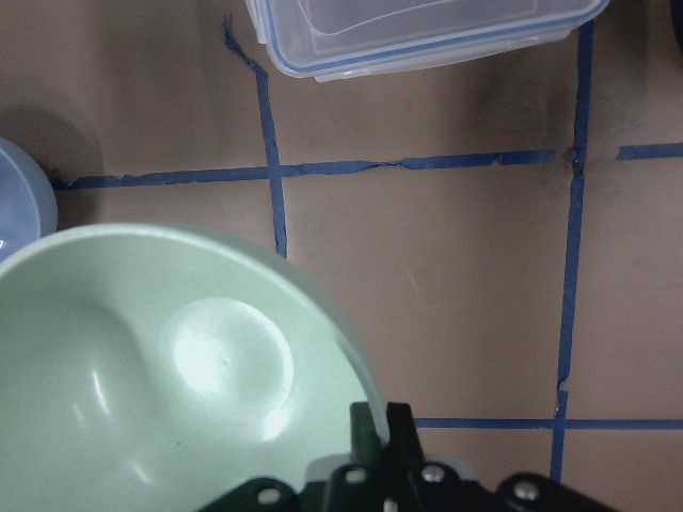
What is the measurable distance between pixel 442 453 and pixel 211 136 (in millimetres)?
357

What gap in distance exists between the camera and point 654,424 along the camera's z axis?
17.10 inches

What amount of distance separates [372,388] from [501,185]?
0.291 metres

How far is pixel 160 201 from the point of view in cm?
42.5

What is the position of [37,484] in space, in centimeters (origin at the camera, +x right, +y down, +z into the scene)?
(-10.5, 7.9, 16.5)

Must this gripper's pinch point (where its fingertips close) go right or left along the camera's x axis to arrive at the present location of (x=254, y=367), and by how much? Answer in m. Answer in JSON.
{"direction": "left", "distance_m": 0.049}

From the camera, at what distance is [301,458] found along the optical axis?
0.189 meters

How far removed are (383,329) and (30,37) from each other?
378 mm

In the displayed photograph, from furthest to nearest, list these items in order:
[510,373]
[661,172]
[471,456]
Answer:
[471,456] > [510,373] > [661,172]

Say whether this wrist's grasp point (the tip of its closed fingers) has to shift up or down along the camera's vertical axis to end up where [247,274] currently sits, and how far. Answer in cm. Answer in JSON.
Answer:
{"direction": "up", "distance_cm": 5.2}

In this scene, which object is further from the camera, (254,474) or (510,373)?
(510,373)

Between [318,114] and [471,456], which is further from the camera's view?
[471,456]

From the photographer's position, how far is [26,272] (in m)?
0.147

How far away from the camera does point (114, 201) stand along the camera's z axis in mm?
430

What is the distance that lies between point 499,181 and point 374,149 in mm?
102

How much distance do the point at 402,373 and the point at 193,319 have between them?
29.0 cm

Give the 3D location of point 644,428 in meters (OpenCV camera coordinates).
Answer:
(0.263, 0.157, 0.437)

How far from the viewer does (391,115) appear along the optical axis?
0.381 meters

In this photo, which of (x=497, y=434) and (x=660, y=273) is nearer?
(x=660, y=273)

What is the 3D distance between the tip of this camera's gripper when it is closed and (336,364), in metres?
0.028

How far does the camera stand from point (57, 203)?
17.22 inches

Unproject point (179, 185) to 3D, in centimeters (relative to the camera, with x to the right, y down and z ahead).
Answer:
(-14.3, -5.7, 41.8)

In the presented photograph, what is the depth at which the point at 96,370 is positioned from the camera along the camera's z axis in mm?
184

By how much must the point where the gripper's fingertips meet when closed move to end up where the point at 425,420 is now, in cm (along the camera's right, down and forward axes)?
(6.1, 9.7, 30.0)

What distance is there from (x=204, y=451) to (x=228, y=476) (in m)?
0.014

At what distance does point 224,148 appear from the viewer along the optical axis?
15.92 inches

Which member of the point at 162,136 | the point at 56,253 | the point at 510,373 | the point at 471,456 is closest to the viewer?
the point at 56,253
